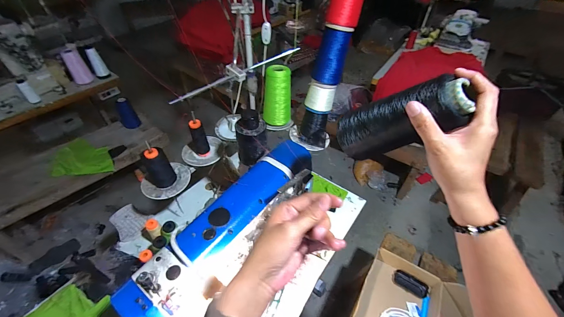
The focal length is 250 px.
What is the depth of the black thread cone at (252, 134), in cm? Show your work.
Edge pixels: (245, 109), (252, 165)
Real size: about 13.5 cm
Apparent size = sqrt((252 - 245)^2 + (165 - 109)^2) = 56 px
Depth = focal length * real size / apparent size = 250 * 13.5 / 56 = 60.3 cm
